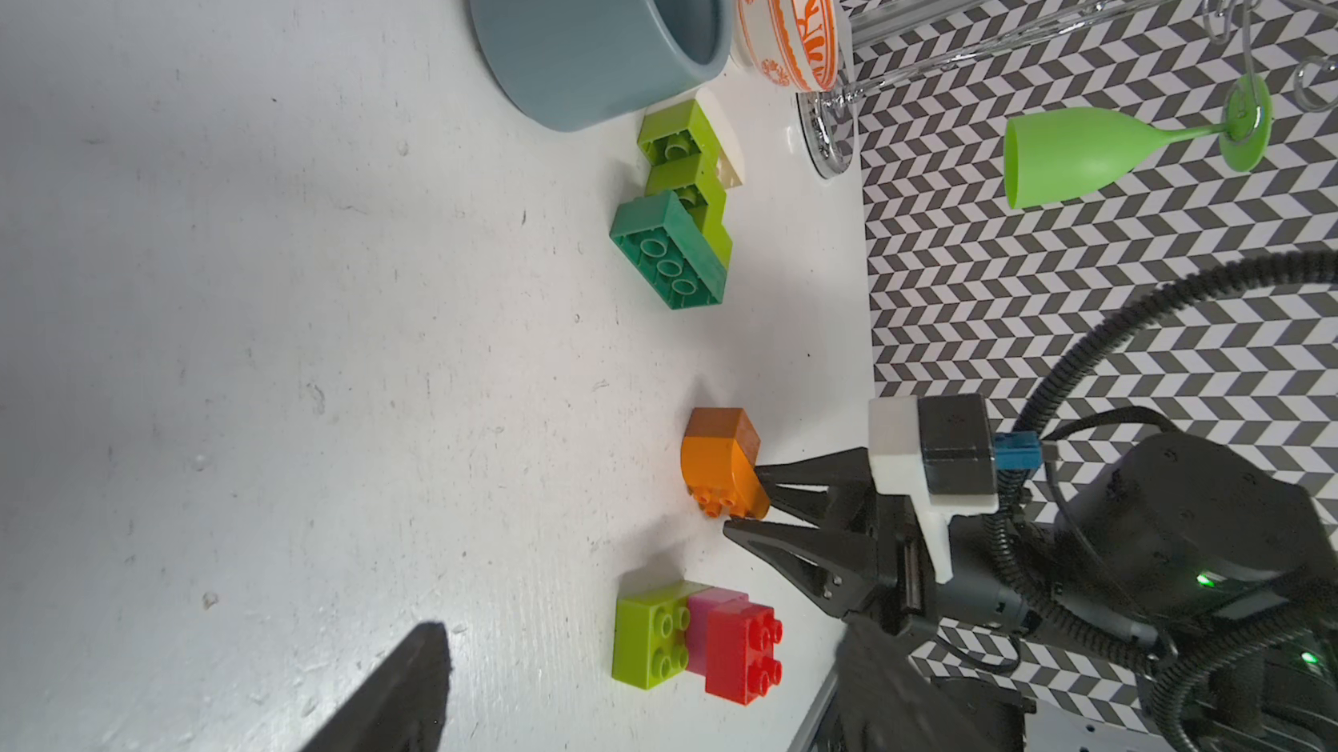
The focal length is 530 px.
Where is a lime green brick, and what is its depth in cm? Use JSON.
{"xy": [653, 617], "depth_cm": 24.3}
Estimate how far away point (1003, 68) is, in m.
0.70
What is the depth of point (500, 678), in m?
0.19
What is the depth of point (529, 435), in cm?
21.4
